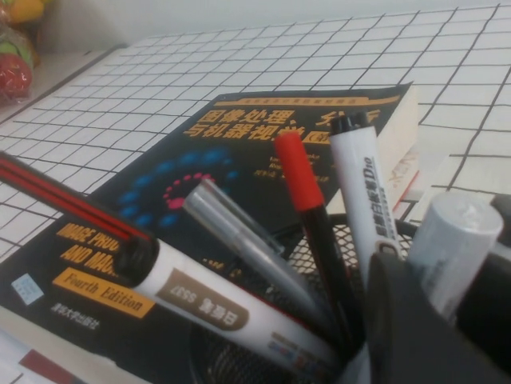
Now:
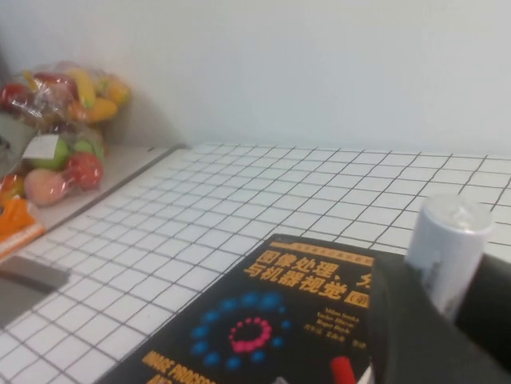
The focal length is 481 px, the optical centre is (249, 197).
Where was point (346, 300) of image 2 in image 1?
[304, 141]
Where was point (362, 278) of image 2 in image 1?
[323, 117]
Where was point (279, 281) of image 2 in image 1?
[224, 135]
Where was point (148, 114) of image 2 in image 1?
[79, 12]
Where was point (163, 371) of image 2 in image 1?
[82, 241]
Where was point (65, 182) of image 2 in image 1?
out of view
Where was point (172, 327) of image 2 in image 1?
[96, 196]
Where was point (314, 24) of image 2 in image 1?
out of view
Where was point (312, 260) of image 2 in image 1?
[263, 110]
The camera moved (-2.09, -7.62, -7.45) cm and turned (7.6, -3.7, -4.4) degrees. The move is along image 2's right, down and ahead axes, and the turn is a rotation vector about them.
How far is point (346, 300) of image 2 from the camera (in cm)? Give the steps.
Match in image 1: (304, 141)
Lens distortion: small
Without the rotation = (304, 141) rotated by (-7.6, 3.7, 4.4) degrees = (337, 210)
Disparity in y = 210 - 300 = -90 px
Pixels from centre = 210 - 197 = 13 px
Depth = (focal length * move down - pixels from centre * move ahead) / disparity = (481 * (-7.62) - 13 * (-7.45)) / (-90) = (-3665.22 - (-96.85)) / (-90) = -3568.37 / (-90) = 39.6 cm
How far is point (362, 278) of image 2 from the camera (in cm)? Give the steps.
Match in image 1: (323, 117)
Lens distortion: small
Without the rotation = (323, 117) rotated by (-7.6, 3.7, 4.4) degrees = (358, 188)
Disparity in y = 188 - 278 = -90 px
Pixels from centre = 188 - 197 = -9 px
Depth = (focal length * move down - pixels from centre * move ahead) / disparity = (481 * (-7.62) - (-9) * (-7.45)) / (-90) = (-3665.22 - 67.05) / (-90) = -3732.27 / (-90) = 41.5 cm
